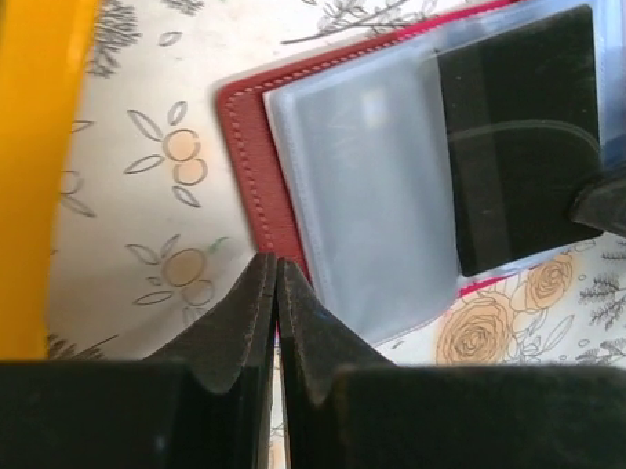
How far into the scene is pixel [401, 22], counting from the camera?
16.3 cm
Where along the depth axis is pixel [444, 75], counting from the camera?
17.0 cm
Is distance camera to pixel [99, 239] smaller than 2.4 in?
No
